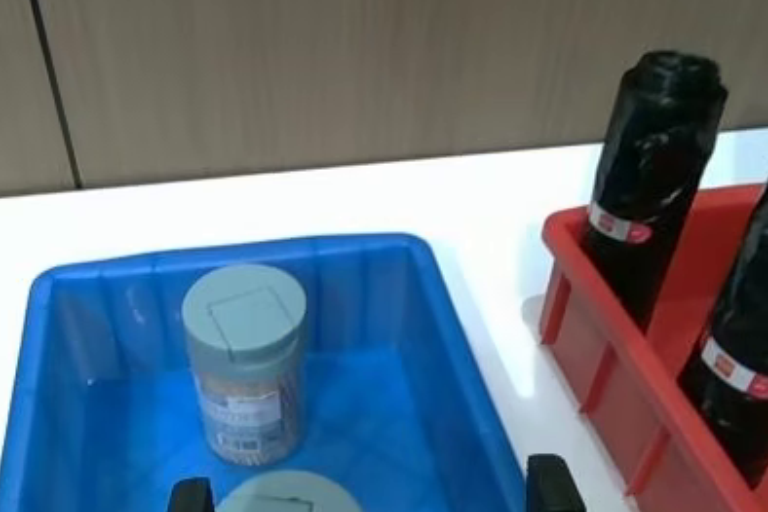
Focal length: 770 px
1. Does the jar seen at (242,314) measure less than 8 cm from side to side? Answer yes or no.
yes
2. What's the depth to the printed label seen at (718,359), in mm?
275 mm
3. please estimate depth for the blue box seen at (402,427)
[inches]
14.0 in
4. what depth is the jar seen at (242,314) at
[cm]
29.8 cm
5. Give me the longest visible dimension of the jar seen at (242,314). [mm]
85 mm
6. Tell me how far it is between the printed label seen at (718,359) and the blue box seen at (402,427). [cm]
14.0 cm
